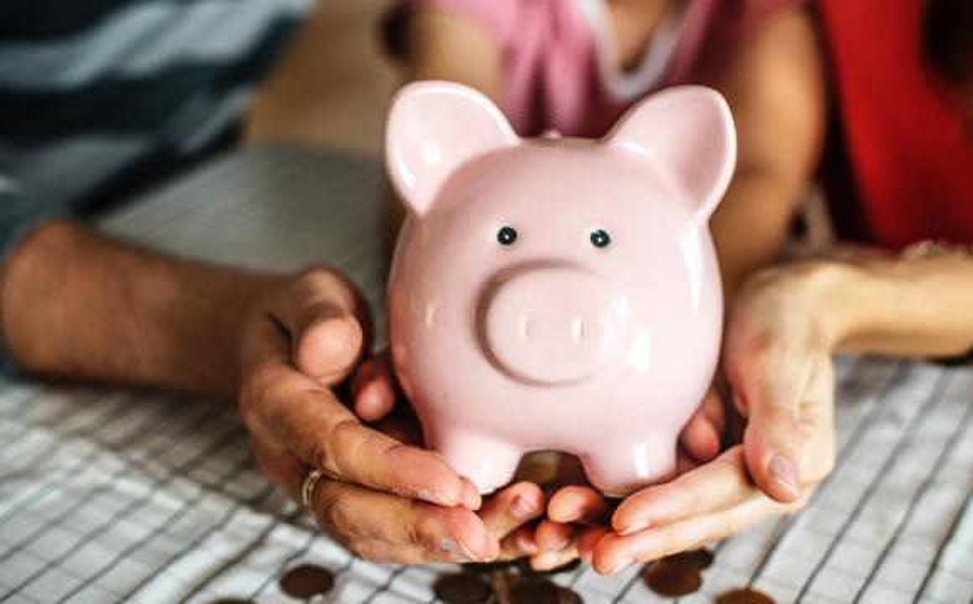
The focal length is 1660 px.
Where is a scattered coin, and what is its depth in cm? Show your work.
Position in the image: (671, 577)
Endpoints: (643, 574), (702, 579)
Apparent size = sqrt((702 - 643)**2 + (579 - 574)**2) = 59 px
Physical size ~ 2.2 cm
Distance = focal length * physical size / apparent size = 1660 * 2.2 / 59 = 61.9 cm
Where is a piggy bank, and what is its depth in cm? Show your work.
Position in the image: (557, 281)
Endpoints: (554, 136), (594, 485)
Apparent size = sqrt((594 - 554)**2 + (485 - 136)**2) = 351 px
Physical size ~ 11.6 cm
Distance = focal length * physical size / apparent size = 1660 * 11.6 / 351 = 54.9 cm
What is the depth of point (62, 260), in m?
0.772
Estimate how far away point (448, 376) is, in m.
0.550
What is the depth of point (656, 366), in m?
0.546
